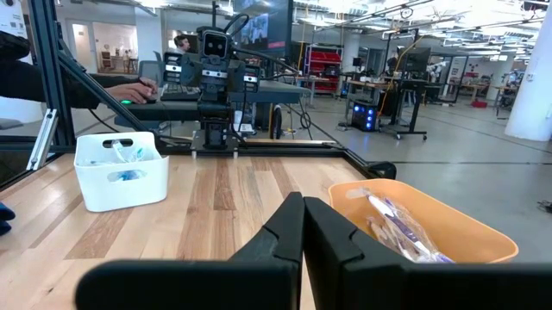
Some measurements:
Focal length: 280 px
Assess if point 139,135 is at a larger distance from the camera than point 387,120. Reply YES or NO. NO
camera to point 291,151 distance pls
(Unit: centimeters) Reply in plain English. Somewhere near 79.4cm.
Camera distance of point 511,197 (centimeters)? Reply in plain English. About 265.9cm.
Range to point 453,115 (centimeters)? Reply in plain English. Roughly 560.4cm.
So how much further back is point 299,144 than point 241,195, then (centimeters)? Reply in plain English. Estimated 31.6cm.
If I drew a straight line from point 387,120 to point 291,151, how long would it be (centimeters)? Reply in plain English. I'd say 469.3cm.
